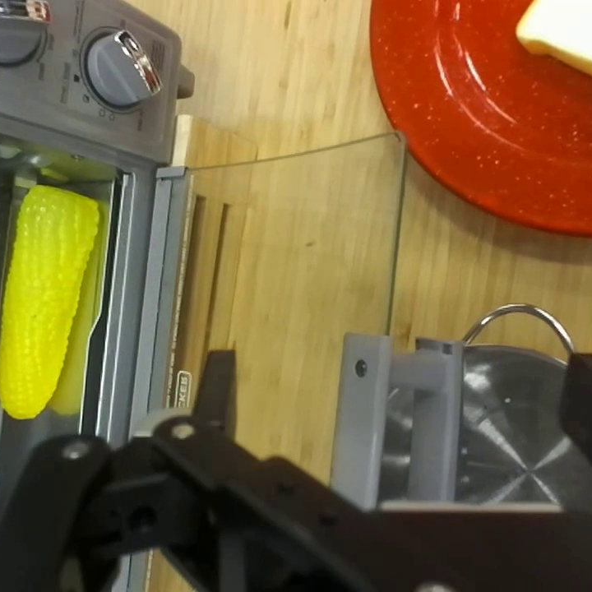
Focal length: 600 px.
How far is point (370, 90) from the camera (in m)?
0.354
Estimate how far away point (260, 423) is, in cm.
38.2
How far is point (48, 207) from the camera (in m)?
0.378
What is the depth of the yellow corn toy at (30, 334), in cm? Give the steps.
Actual span ≈ 15.8 cm
Opposite edges: (11, 416), (65, 191)
Apparent span = √((65 - 11)² + (416 - 191)²) = 231 px
Distance = focal length · actual span / apparent span = 600 · 15.8 / 231 = 41.0 cm
